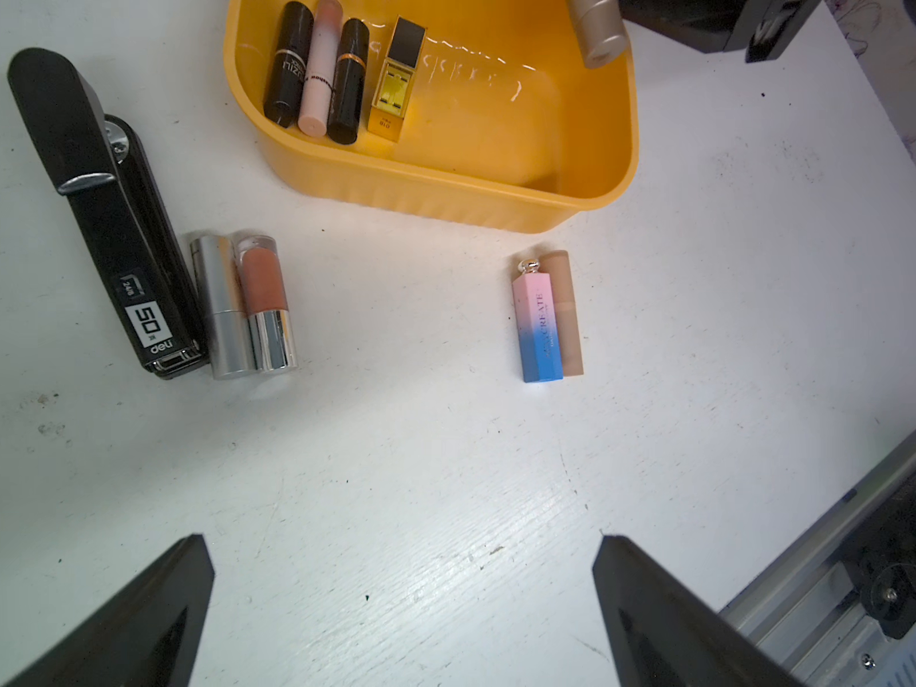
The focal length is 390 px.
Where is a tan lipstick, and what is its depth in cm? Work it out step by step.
Position in the image: (570, 315)
Endpoints: (552, 251), (570, 376)
Apparent size = sqrt((570 - 552)^2 + (376 - 251)^2) = 126 px
True size: about 8.3 cm
Depth = focal length * true size / apparent size = 390 * 8.3 / 126 = 25.7 cm
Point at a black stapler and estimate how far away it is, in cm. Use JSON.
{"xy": [110, 225], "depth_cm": 18.2}
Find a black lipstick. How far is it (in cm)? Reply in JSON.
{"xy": [286, 60], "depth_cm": 24.2}
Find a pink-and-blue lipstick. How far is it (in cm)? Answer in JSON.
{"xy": [537, 327], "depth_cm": 25.8}
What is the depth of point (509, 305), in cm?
27.7
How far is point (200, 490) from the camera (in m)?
0.211
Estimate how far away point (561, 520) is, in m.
0.258
